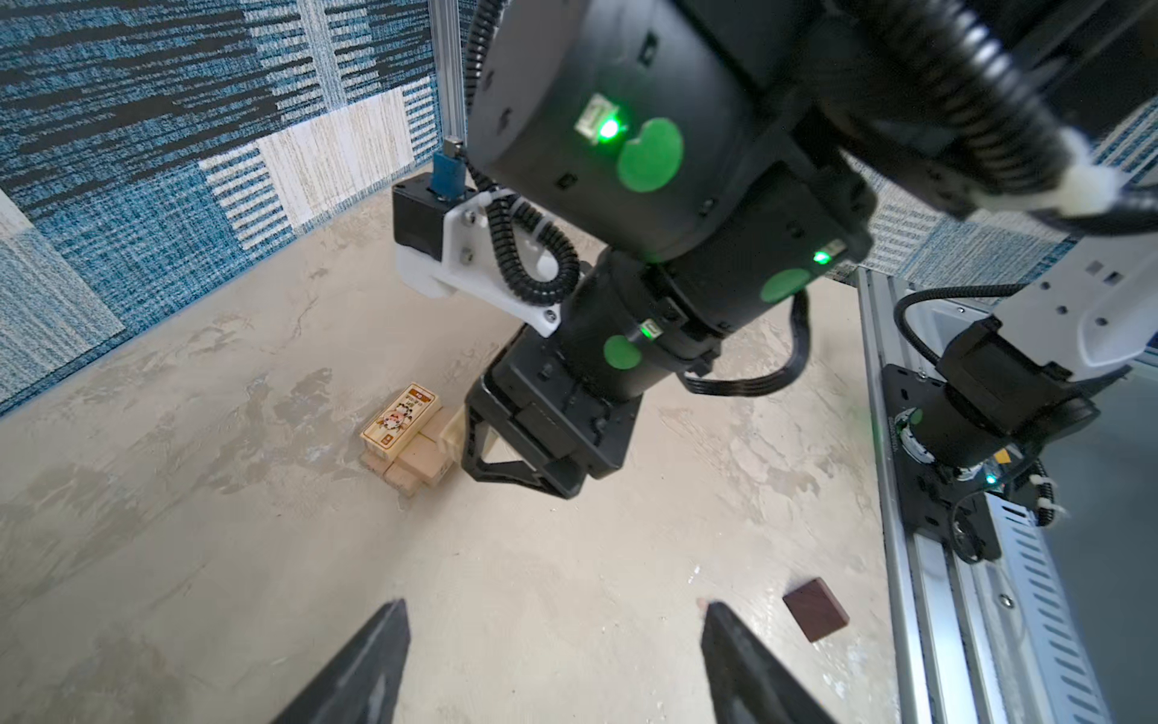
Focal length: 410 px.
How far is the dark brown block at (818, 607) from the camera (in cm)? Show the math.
Actual size ≈ 3.2 cm
Edge pixels: (796, 621), (835, 597)
Size in pixels = sqrt((835 - 796)^2 + (621 - 597)^2) = 46 px
Depth = focal length * actual size / size in pixels = 410 * 3.2 / 46 = 28.5 cm
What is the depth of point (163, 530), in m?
0.30
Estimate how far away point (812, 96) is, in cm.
10.0
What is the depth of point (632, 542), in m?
0.32
